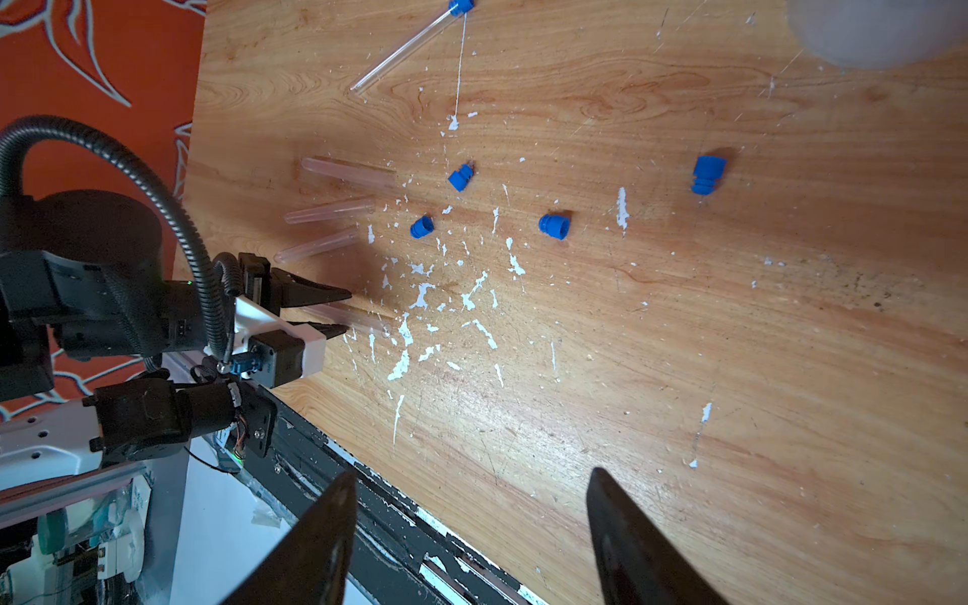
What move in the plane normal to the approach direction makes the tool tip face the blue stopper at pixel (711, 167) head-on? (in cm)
Needs 14.7 cm to the right and 6.0 cm up to point at the blue stopper at pixel (711, 167).
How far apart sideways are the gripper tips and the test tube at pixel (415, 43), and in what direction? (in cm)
For the test tube at pixel (415, 43): 6.4 cm to the left.
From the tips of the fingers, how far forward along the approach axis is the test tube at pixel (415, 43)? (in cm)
I'd say 35.8 cm.
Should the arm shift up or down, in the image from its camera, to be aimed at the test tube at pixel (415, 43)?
Camera frame says up.
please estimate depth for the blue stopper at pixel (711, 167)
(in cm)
Estimated at 21.3 cm.
